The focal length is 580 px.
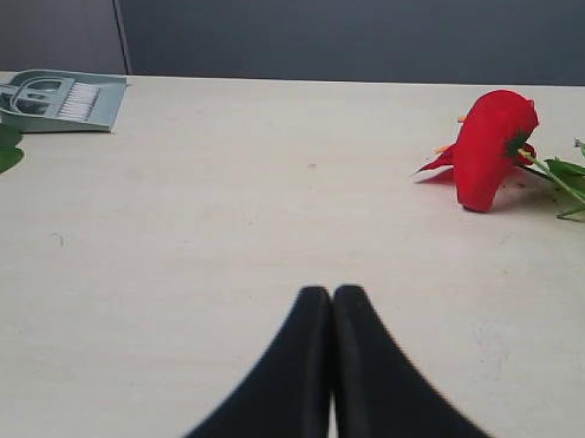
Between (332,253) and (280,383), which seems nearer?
(280,383)

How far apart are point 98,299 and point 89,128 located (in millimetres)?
241

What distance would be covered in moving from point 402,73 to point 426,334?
0.62 m

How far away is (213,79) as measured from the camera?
0.67 metres

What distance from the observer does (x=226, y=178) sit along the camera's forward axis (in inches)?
19.37

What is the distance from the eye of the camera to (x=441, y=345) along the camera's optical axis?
341 mm

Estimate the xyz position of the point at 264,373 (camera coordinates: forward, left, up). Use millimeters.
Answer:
(84, 4, -22)

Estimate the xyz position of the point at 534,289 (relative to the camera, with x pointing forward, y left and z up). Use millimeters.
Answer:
(377, -158, -46)

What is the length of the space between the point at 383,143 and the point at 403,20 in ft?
1.23

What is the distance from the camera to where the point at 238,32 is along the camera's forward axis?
0.88 meters

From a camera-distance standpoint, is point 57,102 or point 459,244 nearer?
point 459,244

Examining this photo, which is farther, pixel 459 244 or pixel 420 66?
pixel 420 66

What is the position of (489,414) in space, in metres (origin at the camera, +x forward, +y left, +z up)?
(0.305, -0.102, -0.100)

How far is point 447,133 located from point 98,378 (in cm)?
37.9

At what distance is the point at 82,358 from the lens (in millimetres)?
342

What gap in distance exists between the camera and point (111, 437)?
301 mm

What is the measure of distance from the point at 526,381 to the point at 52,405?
0.25 metres

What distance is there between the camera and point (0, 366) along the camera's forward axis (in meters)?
0.34

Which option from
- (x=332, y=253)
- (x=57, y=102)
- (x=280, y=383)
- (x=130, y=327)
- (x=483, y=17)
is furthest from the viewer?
(x=483, y=17)

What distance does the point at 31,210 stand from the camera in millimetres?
460

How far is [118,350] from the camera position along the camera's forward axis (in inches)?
13.58

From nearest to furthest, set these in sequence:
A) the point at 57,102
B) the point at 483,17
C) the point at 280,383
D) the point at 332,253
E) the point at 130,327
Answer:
the point at 280,383 → the point at 130,327 → the point at 332,253 → the point at 57,102 → the point at 483,17

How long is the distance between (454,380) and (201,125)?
1.173 ft
